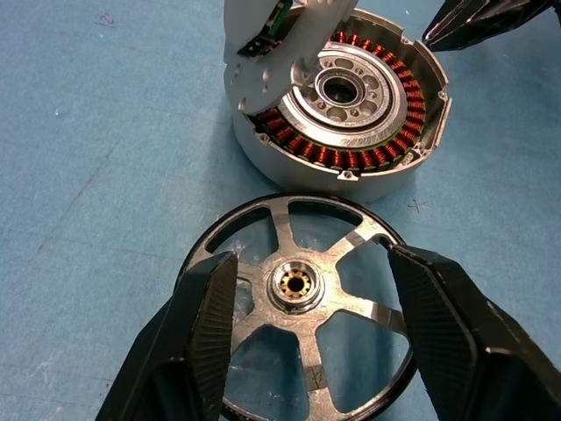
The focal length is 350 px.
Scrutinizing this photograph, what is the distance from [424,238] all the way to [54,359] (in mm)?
146

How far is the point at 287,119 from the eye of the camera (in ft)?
0.436

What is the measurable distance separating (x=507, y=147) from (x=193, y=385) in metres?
0.184

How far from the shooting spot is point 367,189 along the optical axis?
5.05 inches

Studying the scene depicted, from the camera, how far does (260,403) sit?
0.371ft

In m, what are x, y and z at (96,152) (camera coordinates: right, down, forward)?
(-0.077, -0.025, 0.142)

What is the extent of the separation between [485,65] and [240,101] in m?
0.165

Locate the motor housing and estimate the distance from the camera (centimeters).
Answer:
[346,97], 14.8 centimeters

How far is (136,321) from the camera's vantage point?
119 millimetres

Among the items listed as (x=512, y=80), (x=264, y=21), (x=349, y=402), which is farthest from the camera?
(x=512, y=80)

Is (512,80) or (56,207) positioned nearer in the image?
(56,207)

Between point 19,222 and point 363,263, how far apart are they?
13.3cm

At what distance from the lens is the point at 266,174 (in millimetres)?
140

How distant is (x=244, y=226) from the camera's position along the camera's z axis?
138 mm

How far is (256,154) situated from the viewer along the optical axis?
0.135 m

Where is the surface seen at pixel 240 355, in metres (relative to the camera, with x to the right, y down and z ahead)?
(-0.014, 0.049, 0.118)

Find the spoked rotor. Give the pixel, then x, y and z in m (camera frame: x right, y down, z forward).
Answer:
(301, 303), at (0.006, 0.028, 0.107)

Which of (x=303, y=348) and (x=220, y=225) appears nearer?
(x=303, y=348)

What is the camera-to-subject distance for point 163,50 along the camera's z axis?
0.165 meters
